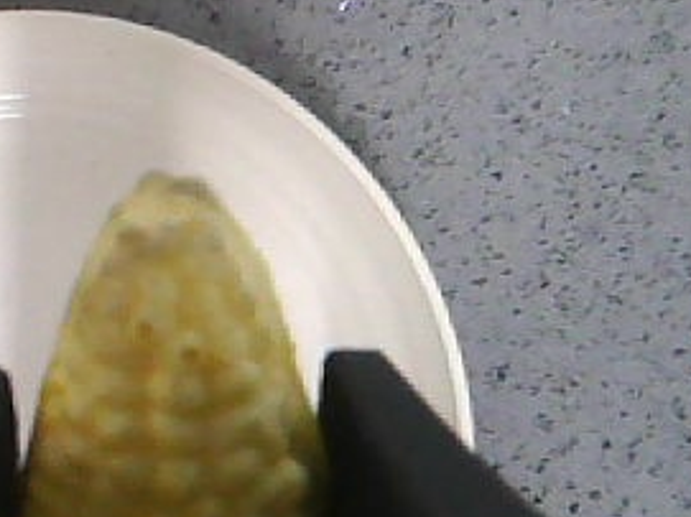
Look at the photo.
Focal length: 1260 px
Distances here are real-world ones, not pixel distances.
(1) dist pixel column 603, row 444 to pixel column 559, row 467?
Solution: 1.2 cm or so.
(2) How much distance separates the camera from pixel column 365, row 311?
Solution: Depth: 29.7 cm.
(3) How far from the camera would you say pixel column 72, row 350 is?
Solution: It's about 10.6 cm away.
